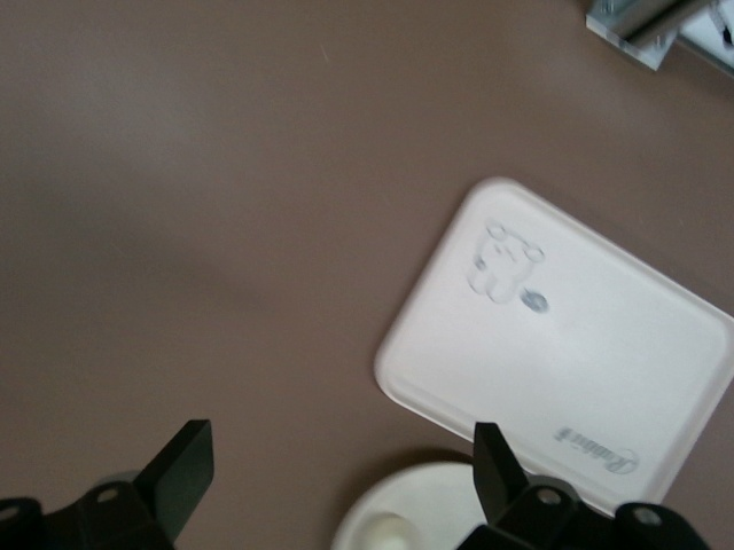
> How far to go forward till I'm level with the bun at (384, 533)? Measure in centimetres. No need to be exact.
21 centimetres forward.
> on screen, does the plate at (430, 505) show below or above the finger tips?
The plate at (430, 505) appears below the finger tips in the photo.
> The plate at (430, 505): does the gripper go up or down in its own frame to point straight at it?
Move the gripper down.
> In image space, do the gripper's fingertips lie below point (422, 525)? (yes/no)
No.
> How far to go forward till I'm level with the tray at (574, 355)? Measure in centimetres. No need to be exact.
25 centimetres forward.
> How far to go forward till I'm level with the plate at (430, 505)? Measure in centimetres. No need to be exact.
23 centimetres forward.
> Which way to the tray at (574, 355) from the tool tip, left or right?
right
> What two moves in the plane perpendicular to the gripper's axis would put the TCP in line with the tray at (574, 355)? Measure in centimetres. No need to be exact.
It's 20 centimetres right and 3 centimetres down in the gripper's frame.
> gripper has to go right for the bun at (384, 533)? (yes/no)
yes
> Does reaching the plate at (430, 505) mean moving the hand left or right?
The plate at (430, 505)? right.
